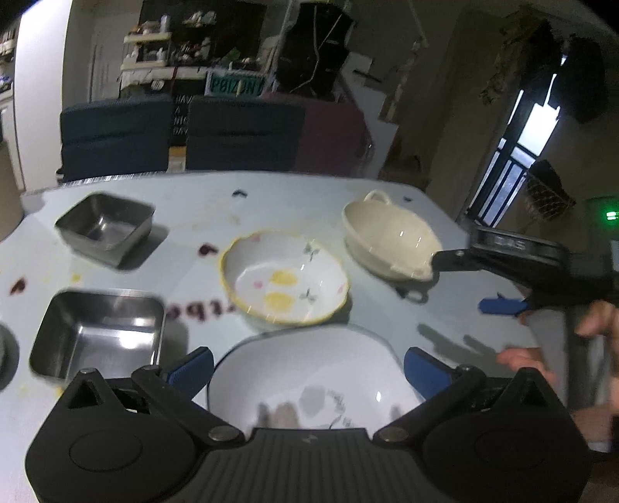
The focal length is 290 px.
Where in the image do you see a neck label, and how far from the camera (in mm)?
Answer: I can't find the neck label in this picture.
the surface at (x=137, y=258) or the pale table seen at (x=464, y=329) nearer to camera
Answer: The surface at (x=137, y=258), it seems.
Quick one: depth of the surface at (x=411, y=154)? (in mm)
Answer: It's about 2602 mm away.
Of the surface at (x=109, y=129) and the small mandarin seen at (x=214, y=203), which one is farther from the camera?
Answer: I can't tell, because I don't see any small mandarin.
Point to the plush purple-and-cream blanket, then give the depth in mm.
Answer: I can't tell, because I don't see any plush purple-and-cream blanket.
